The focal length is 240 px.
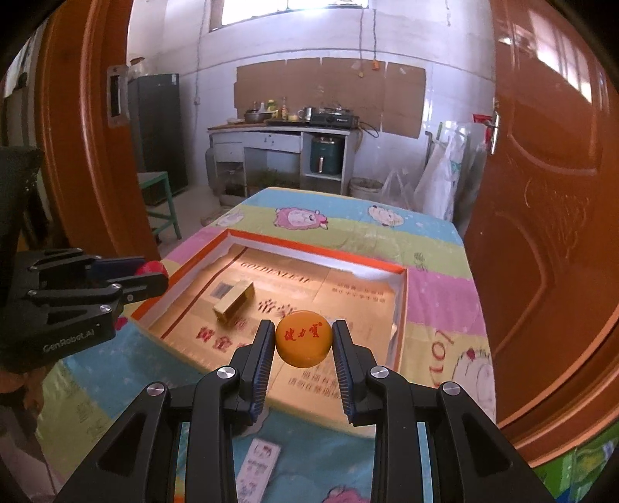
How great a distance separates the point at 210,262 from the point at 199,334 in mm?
141

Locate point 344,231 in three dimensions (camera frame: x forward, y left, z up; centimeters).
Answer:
(46.0, -7.5, 6.5)

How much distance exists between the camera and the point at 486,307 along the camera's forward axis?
0.620m

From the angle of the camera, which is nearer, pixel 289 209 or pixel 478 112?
pixel 289 209

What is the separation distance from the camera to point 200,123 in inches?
87.69

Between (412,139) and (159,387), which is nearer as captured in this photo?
(159,387)

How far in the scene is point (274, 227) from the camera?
47.0 centimetres

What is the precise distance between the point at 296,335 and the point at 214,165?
2182 millimetres

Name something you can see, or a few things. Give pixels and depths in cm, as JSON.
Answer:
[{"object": "small gold carton", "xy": [234, 301], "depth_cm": 27.4}, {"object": "printed card", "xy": [257, 464], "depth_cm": 14.0}, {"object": "orange bottle cap", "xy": [304, 343], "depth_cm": 11.1}]

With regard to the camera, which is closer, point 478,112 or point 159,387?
point 159,387

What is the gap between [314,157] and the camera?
168.2 centimetres

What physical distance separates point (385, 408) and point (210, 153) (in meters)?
2.495

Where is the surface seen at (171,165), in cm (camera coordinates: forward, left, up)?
(227.6, 154.8, 115.2)

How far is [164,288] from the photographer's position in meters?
0.161

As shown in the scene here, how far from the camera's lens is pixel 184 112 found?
7.132 feet

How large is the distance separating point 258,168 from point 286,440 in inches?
83.11

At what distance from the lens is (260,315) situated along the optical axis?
280mm

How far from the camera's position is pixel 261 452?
5.90 inches
